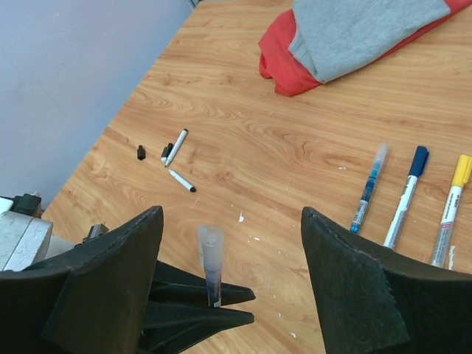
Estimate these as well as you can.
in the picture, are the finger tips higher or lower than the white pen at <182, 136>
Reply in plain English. In the picture, the finger tips appear lower than the white pen at <182, 136>.
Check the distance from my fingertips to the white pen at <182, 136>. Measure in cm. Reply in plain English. Right now, the white pen at <182, 136> is 43.3 cm from the gripper tips.
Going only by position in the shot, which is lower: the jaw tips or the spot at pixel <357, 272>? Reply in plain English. In the shot, the spot at pixel <357, 272> appears lower than the jaw tips.
